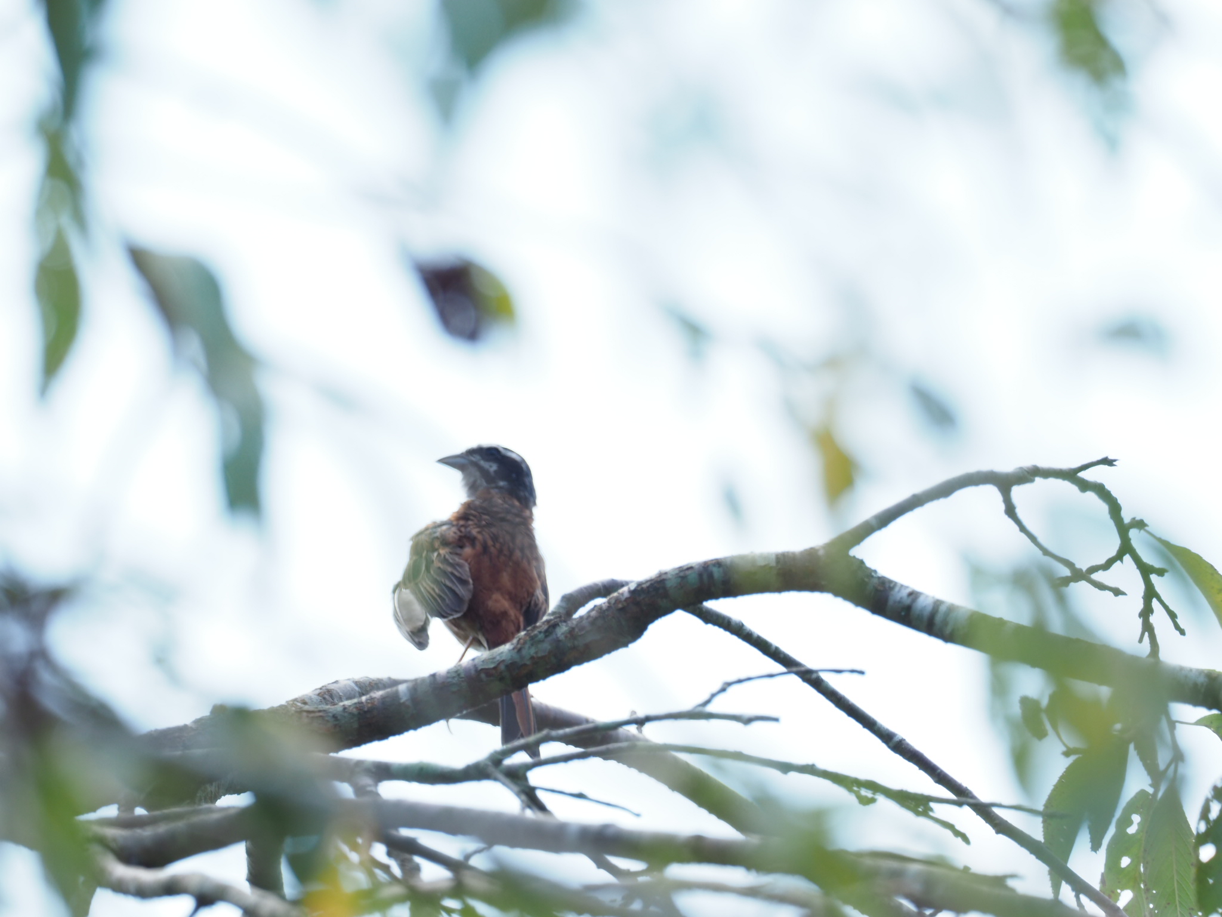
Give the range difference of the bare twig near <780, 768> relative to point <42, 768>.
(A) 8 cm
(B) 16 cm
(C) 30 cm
B

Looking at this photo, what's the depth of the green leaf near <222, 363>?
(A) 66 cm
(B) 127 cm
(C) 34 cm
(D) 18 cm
A

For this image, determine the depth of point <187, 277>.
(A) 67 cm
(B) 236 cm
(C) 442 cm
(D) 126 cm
A

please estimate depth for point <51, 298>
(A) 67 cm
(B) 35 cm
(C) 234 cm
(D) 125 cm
A

